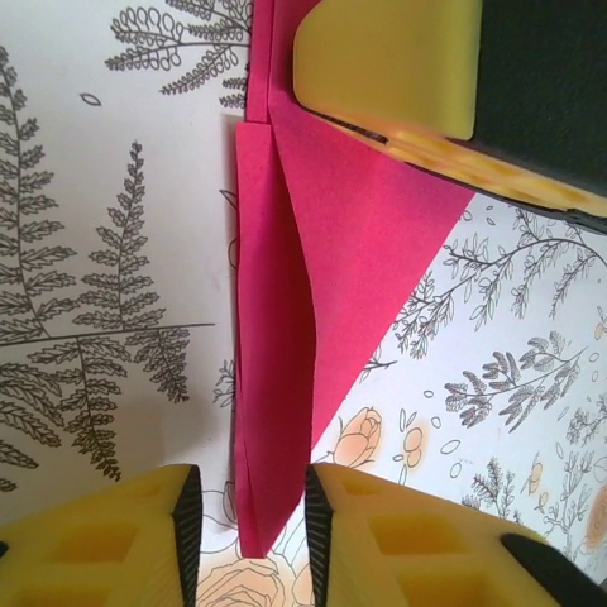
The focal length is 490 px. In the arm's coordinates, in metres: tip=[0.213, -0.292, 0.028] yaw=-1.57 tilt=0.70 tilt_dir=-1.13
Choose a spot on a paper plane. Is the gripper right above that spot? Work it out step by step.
Paper plane: pixel (342, 253)
Where the gripper would land: (210, 455)
Error right in the picture ~ 0.033 m
Error up in the picture ~ 0.041 m
Picture right, in the arm's axes = (cos(yaw), sin(yaw)) = (cos(-1.57), sin(-1.57)) = (0.001, -1.000)
Picture up, in the arm's axes = (-sin(yaw), cos(yaw)) = (1.000, 0.001)
Move = error right * picture right + error up * picture up = 0.033 * (0.001, -1.000) + 0.041 * (1.000, 0.001) = (0.041, -0.033) m
New position = tip + move = (0.213, -0.292) + (0.041, -0.033) = (0.254, -0.325) m
Length of the move = sqrt(0.041**2 + (-0.033)**2) = 0.053 m
Lined up (within 0.02 m)? 0.053 >= 0.02, so no
